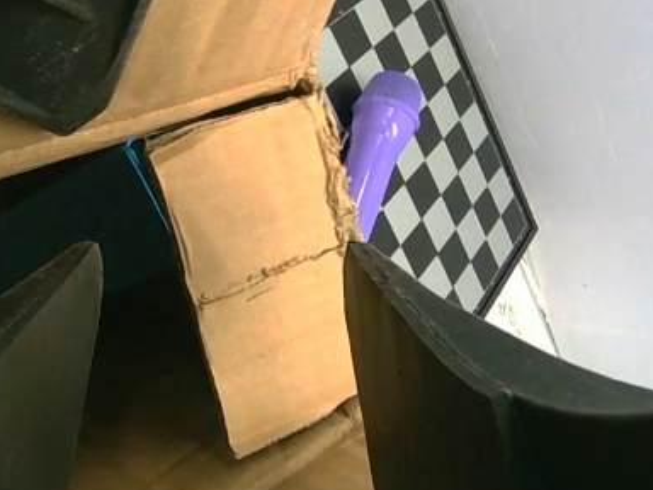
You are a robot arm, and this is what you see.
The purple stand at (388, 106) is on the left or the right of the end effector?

Right

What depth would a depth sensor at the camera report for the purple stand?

475 mm

